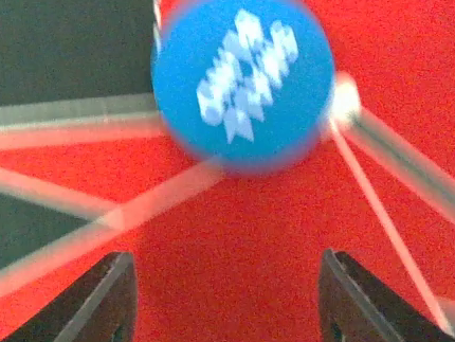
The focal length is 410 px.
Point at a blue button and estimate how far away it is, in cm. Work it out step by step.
Pixel: (244, 66)
Edge pixels: (161, 46), (328, 102)
Apparent size = √((328 - 161)² + (102 - 46)²) = 176 px
True size ≈ 4.7 cm
Distance = focal length · true size / apparent size = 410 · 4.7 / 176 = 10.9 cm
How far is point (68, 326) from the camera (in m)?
0.06
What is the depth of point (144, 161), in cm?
10.7
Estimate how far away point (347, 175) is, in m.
0.11
